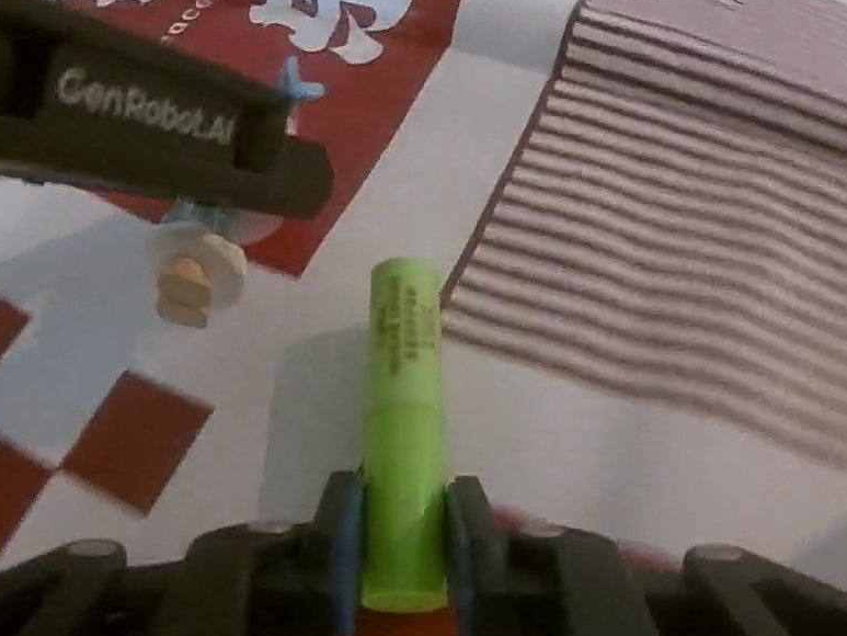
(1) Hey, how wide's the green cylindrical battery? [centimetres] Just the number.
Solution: 1.4
